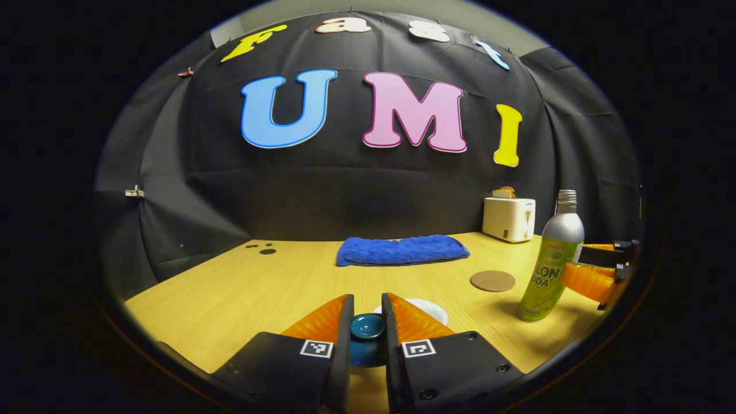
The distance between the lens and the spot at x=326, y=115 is 50.3 centimetres.
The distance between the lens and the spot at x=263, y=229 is 61.1 centimetres.
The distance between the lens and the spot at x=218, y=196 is 51.3 centimetres.
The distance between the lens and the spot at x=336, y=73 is 45.1 centimetres.
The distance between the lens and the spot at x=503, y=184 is 63.7 centimetres.
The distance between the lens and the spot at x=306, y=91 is 45.6 centimetres.
